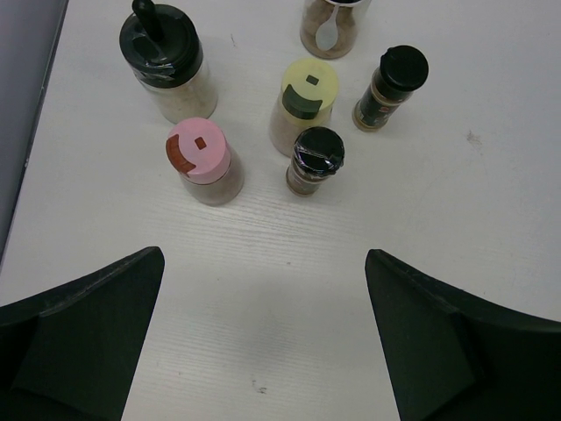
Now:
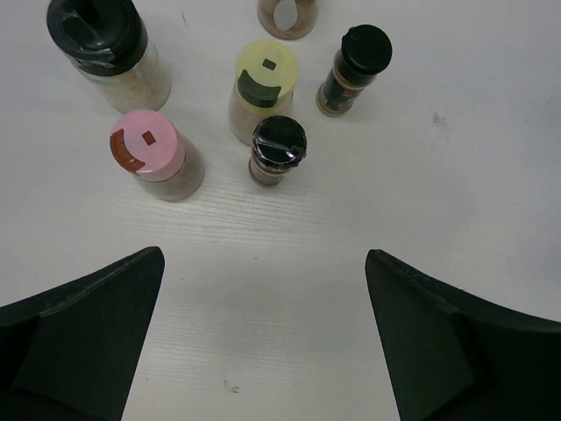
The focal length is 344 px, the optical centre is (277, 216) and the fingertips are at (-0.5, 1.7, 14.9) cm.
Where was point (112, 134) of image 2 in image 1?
[168, 139]
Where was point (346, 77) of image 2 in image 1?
[383, 94]
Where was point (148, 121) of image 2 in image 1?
[201, 128]
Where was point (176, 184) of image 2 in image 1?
[218, 189]
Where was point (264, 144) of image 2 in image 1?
[304, 152]
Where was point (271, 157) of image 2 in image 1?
[310, 165]
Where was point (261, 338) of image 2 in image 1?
[290, 341]
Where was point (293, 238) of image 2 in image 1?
[325, 245]
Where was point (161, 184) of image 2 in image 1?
[206, 187]
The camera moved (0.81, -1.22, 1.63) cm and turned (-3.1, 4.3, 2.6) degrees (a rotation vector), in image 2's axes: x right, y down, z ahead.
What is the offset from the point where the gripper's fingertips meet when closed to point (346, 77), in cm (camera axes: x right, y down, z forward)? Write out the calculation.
In image 1: (383, 94)
Lens distortion: small
Corrected for the turn = (383, 94) rotated by (3.1, -4.3, -2.6) degrees = (351, 71)
Disparity in y = 71 − 77 = -6 px, too small to triangulate
Estimated depth ≈ 28.2 cm
Right of the camera = (x − centre x) × depth ÷ focal length = (346 − 277) × 28.2 ÷ 344 = 5.7 cm
Down from the camera = (y − centre y) × depth ÷ focal length = (77 − 216) × 28.2 ÷ 344 = -11.4 cm
Offset = (right, down, depth) − fingertips = (5.7, -11.4, 28.2) − (-0.5, 1.7, 14.9) = (6.2, -13.1, 13.3) cm
Between the fingers? no
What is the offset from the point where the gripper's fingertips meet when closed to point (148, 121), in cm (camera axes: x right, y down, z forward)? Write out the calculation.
In image 1: (201, 128)
Lens distortion: small
Corrected for the turn = (201, 128) rotated by (3.1, -4.3, -2.6) degrees = (167, 110)
Disparity in x = 167 − 148 = 19 px
Pixels from centre = 167 − 277 = -110 px
Depth = (focal length × move right − pixels from centre × move ahead) ÷ disparity = (344 × 0.81 − (-110) × 1.63) ÷ 19 = (278.64 − (-179.3)) ÷ 19 = 457.94 ÷ 19 = 24.1 cm
Right of the camera = (x − centre x) × depth ÷ focal length = (148 − 277) × 24.1 ÷ 344 = -9.0 cm
Down from the camera = (y − centre y) × depth ÷ focal length = (121 − 216) × 24.1 ÷ 344 = -6.7 cm
Offset = (right, down, depth) − fingertips = (-9.0, -6.7, 24.1) − (-0.5, 1.7, 14.9) = (-8.5, -8.4, 9.2) cm
Between the fingers? no
